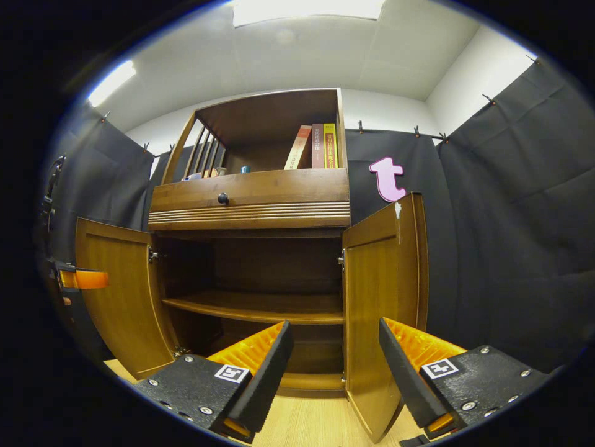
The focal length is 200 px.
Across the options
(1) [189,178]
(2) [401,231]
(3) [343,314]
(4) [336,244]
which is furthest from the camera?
(4) [336,244]

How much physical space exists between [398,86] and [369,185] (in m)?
2.206

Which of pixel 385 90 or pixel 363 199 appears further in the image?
pixel 385 90

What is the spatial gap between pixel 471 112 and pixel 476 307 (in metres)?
1.858

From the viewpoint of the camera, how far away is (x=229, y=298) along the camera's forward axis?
0.628 metres

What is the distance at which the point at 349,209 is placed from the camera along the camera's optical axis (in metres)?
0.420

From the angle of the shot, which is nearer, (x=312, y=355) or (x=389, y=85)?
(x=312, y=355)

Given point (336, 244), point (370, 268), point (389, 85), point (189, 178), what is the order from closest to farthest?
point (370, 268) → point (189, 178) → point (336, 244) → point (389, 85)

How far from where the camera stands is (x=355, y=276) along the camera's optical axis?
1.087 ft

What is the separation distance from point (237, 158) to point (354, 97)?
2.048 m

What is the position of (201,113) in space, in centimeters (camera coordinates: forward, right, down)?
(70.4, -47.1, -56.0)

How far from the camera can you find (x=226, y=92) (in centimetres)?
204.8

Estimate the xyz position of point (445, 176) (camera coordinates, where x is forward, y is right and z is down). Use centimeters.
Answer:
(95.7, 91.5, -35.4)

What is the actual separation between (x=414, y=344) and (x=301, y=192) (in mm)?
402

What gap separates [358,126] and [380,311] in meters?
1.329

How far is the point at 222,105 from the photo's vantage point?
67.4 cm

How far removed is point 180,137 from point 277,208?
59.2 cm

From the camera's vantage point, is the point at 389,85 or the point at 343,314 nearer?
the point at 343,314

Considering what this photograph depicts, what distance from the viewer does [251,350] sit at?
96 millimetres

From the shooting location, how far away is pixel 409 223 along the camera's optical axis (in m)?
0.142

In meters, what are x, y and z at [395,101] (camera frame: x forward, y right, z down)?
(1.915, 1.186, -1.859)

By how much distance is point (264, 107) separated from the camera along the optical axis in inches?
27.63

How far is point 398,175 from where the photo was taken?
0.970m
